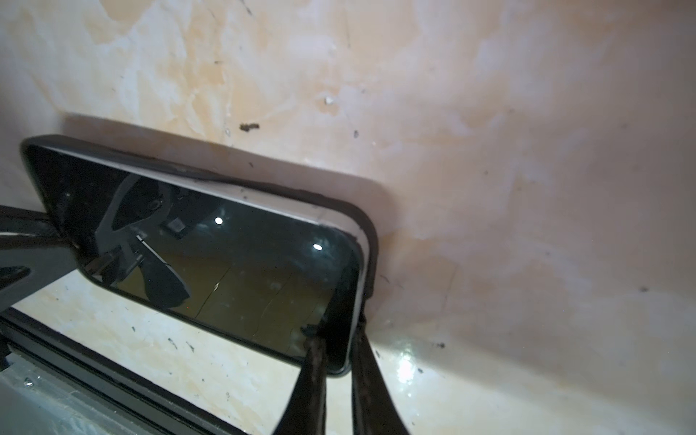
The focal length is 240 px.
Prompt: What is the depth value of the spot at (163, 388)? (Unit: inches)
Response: 6.7 in

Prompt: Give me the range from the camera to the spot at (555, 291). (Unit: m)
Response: 0.073 m

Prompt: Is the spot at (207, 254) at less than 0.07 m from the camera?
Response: no

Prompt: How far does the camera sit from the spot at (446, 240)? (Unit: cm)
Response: 7.7 cm

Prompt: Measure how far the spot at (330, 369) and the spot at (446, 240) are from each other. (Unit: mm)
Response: 66 mm

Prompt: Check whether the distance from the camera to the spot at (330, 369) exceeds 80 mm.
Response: yes

